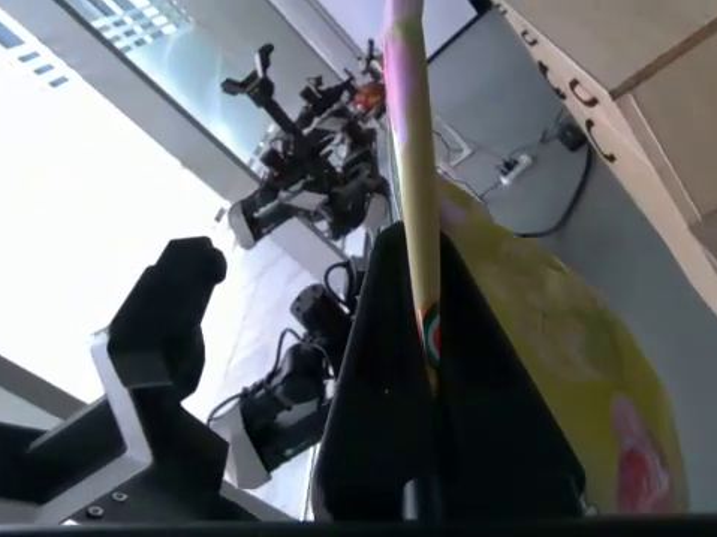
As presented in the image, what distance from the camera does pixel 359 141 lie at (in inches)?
78.95

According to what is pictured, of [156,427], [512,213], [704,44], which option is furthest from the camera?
[512,213]

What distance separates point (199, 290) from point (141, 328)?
41 mm

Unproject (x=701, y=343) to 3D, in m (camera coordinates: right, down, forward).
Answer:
(0.901, 0.197, 1.249)

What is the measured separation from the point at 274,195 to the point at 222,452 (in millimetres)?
1342

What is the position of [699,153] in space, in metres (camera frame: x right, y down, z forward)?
(0.466, -0.158, 0.647)

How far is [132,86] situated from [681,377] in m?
3.019

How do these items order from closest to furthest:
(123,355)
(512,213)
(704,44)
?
(123,355) → (704,44) → (512,213)

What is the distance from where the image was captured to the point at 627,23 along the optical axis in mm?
719

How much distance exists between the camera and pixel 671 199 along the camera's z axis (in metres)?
0.700

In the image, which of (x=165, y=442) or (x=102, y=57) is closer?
(x=165, y=442)

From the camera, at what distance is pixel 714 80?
0.587 meters

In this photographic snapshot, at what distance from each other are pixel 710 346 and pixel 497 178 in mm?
1460

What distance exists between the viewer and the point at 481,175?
267.6cm

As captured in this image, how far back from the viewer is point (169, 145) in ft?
9.775

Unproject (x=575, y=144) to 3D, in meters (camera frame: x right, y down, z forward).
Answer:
(1.000, -0.575, 2.207)

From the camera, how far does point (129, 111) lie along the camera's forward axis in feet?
9.512

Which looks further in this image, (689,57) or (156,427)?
(689,57)

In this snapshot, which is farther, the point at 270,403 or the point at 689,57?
the point at 270,403

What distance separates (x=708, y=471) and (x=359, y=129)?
1.633 meters

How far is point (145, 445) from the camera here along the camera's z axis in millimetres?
249

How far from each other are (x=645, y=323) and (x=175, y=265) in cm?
149.6

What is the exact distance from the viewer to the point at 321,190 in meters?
1.551
